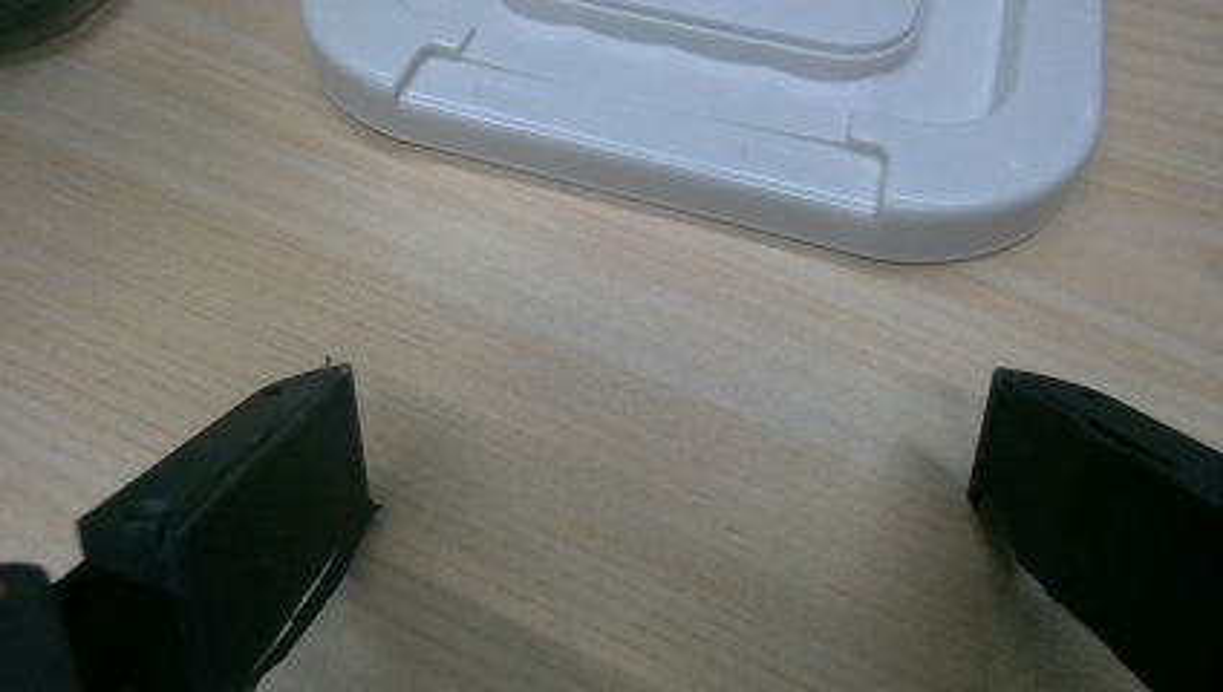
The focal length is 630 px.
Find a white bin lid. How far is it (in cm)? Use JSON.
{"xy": [722, 99], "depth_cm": 12.7}
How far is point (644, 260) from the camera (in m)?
0.117
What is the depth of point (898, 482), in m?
0.098
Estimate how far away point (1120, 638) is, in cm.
6.4
